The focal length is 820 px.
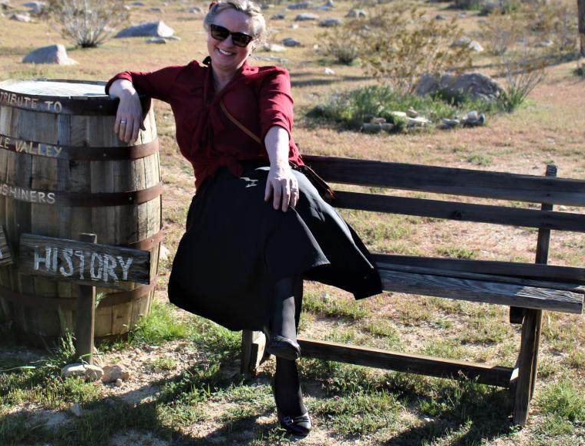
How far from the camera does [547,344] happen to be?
172 inches

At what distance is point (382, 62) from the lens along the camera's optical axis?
12.8m

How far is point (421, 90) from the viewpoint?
11.8 meters

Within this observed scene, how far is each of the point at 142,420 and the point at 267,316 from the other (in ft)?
2.27

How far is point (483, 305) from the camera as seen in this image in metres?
4.88

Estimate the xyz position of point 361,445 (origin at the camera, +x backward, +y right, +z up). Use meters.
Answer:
(-3.31, 0.28, -0.90)

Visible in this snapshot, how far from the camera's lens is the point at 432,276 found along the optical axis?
3.51 meters

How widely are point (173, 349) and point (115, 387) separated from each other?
45cm

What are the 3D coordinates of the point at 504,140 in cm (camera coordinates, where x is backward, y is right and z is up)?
(-949, 246, 96)

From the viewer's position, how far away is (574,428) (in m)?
3.48

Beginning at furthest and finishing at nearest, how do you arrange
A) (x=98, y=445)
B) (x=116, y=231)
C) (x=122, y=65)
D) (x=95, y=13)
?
(x=95, y=13) → (x=122, y=65) → (x=116, y=231) → (x=98, y=445)

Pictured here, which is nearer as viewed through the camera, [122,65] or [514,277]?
[514,277]

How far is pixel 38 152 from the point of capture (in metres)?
3.61

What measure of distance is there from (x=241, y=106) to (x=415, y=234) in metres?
2.97

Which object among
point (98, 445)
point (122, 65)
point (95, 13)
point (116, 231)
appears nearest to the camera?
point (98, 445)

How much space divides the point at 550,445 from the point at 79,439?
1891 millimetres

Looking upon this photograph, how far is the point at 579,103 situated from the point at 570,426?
1001 centimetres

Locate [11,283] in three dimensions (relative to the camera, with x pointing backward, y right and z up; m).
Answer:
(-3.86, -1.33, -0.29)

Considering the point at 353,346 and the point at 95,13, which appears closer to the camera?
the point at 353,346

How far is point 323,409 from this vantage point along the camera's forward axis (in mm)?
3566

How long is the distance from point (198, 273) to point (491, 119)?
8.11 m

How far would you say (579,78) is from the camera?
15.6m

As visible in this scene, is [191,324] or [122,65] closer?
[191,324]
